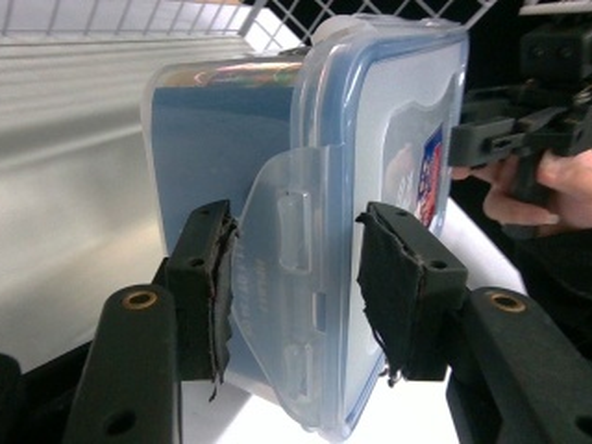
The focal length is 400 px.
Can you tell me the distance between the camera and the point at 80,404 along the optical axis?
0.05 meters

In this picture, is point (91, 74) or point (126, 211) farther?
point (91, 74)

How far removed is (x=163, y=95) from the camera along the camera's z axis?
0.394 feet

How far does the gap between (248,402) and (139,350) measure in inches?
5.68

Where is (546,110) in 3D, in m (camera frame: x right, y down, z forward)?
(0.156, -0.070, 0.265)

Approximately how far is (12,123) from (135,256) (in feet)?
0.28

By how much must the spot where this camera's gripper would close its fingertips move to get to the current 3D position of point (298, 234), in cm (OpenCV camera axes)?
(0.1, 0.1, -0.9)

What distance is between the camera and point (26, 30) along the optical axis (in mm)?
213

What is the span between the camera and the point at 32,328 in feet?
0.43

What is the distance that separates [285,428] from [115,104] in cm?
19.5

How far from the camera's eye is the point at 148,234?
18.7 centimetres

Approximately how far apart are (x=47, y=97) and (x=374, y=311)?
19.5 centimetres

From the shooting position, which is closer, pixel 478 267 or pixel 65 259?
pixel 65 259

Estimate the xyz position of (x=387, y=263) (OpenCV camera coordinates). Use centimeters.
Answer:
(1.9, 0.9, 8.9)

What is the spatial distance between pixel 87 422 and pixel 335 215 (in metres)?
0.07

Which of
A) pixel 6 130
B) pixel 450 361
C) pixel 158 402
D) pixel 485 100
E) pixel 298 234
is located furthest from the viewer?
pixel 485 100

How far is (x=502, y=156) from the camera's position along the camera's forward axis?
24.7 centimetres

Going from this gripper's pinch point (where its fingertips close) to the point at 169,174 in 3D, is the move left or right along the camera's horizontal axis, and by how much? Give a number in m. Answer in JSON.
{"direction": "left", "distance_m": 0.043}

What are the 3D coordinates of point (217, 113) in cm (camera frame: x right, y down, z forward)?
(-2.2, -3.0, 10.9)

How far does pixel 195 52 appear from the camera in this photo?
1.017 feet

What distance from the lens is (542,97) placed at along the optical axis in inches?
10.96

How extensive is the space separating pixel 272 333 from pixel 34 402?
81mm

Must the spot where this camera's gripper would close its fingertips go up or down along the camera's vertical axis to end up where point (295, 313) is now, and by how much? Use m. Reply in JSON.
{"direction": "down", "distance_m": 0.025}

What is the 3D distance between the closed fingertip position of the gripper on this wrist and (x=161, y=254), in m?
0.10

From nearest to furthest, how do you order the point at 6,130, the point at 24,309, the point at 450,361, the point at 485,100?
1. the point at 450,361
2. the point at 24,309
3. the point at 6,130
4. the point at 485,100

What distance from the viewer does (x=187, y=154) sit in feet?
0.40
